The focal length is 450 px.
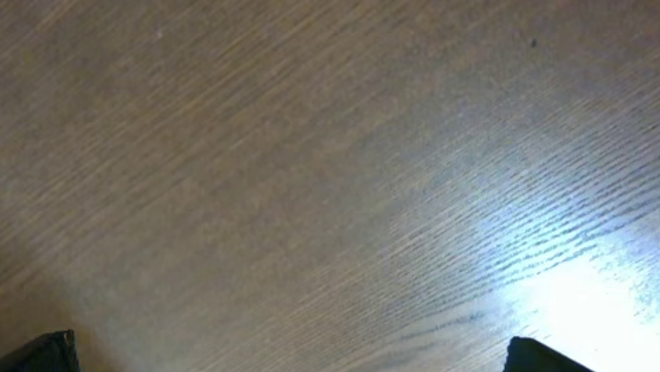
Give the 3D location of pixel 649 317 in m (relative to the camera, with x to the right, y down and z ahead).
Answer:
(0.185, 0.076, 0.277)

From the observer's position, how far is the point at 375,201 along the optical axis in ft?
0.810

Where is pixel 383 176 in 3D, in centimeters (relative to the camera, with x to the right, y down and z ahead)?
(2.8, -0.5, 24.4)

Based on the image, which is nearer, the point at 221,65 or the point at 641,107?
the point at 221,65

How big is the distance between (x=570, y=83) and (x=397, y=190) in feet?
0.333

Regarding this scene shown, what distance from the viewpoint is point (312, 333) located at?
26.4cm

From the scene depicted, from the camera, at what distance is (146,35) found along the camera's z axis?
0.217 meters

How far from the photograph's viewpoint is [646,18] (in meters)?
0.236

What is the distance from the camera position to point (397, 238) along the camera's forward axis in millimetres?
253

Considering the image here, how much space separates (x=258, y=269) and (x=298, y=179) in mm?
57

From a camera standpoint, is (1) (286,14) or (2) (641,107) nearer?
(1) (286,14)

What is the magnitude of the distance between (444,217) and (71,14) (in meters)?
0.219

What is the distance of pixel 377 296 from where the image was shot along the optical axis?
26.1 cm

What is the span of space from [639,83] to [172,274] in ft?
0.872

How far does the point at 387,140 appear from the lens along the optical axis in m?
0.239

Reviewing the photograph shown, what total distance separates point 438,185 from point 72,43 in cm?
20.3

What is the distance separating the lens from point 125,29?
21.5 cm

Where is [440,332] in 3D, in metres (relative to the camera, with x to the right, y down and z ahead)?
(0.064, 0.086, 0.270)

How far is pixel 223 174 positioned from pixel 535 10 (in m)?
0.176

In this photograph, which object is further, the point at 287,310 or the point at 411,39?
the point at 287,310

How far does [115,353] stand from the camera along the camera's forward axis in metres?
0.257
